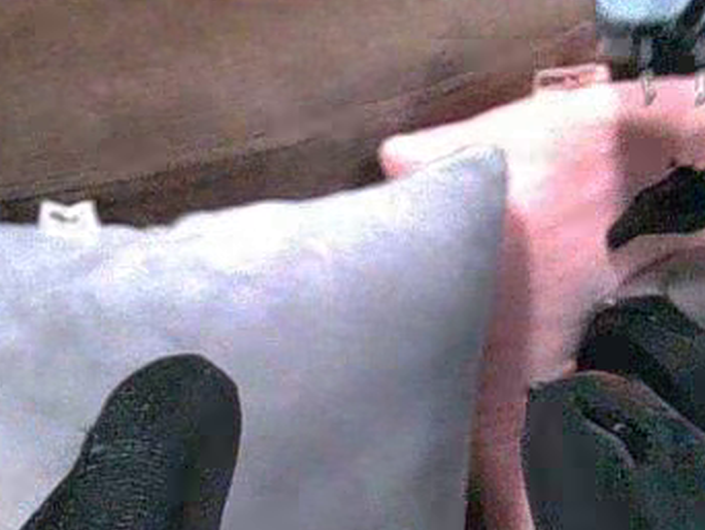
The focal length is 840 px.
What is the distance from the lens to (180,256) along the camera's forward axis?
294 mm

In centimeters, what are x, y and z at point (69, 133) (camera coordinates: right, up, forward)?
(-11.7, 5.4, 34.4)

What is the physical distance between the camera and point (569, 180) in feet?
1.170

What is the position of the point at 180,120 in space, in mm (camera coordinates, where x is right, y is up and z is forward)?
(-72, 60, 349)

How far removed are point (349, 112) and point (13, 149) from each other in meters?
0.141

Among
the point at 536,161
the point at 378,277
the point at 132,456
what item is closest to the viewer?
the point at 132,456

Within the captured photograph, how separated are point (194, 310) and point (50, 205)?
0.261ft

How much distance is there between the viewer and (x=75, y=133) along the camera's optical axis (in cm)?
34.4

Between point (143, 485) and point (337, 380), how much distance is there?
0.764ft

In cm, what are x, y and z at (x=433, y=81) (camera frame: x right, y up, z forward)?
(3.5, 7.9, 37.4)

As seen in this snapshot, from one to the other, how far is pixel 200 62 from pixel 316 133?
56 mm

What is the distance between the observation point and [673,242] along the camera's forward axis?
0.386 m

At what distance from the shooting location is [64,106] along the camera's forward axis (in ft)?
1.126

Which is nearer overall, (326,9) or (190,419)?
(190,419)

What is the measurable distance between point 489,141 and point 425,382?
0.107m

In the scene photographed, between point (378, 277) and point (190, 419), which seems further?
point (378, 277)

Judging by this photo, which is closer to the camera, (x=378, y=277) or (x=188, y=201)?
(x=378, y=277)

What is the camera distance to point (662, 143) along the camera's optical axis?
1.186 feet

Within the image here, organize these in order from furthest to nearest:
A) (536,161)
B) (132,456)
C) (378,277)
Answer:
(536,161), (378,277), (132,456)

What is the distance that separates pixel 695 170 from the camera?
1.148 feet

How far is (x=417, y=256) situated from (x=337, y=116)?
87 millimetres

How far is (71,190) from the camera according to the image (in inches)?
13.81

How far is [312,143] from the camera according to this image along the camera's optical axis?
36.5 centimetres
